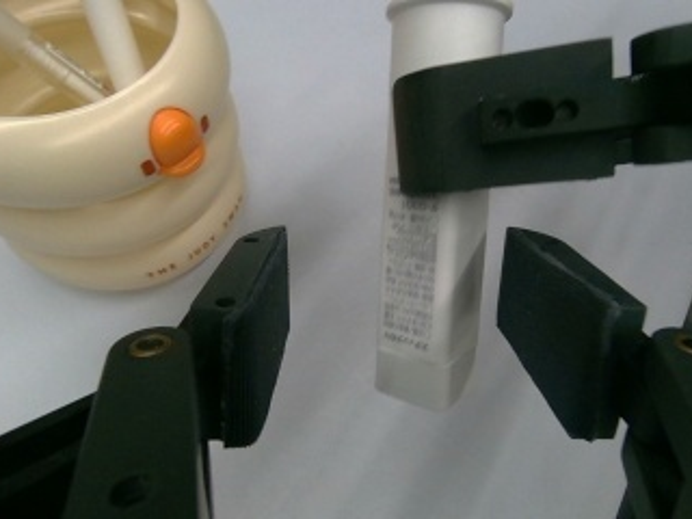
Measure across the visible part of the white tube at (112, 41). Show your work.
Actual span ≈ 1.2 cm
Edge pixels: (99, 46), (134, 34)
Span in pixels = √((134 - 99)² + (46 - 34)²) = 37 px
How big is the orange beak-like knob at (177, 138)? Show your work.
Actual span ≈ 2.0 cm
Edge pixels: (177, 109), (177, 176)
Span in pixels = 176 - 109 = 67 px
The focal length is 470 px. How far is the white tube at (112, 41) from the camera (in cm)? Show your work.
Distance = focal length · actual span / span in pixels = 470 · 1.2 / 37 = 15.2 cm
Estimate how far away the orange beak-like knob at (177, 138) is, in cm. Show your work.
Distance = focal length · actual span / span in pixels = 470 · 2.0 / 67 = 14.0 cm
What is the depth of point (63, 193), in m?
0.132
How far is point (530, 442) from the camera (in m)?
0.203
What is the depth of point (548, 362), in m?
0.094
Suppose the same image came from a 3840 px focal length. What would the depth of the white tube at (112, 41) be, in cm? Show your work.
Distance = focal length · actual span / span in pixels = 3840 · 1.2 / 37 = 124.5 cm
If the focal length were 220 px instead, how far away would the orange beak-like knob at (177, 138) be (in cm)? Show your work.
Distance = focal length · actual span / span in pixels = 220 · 2.0 / 67 = 6.6 cm
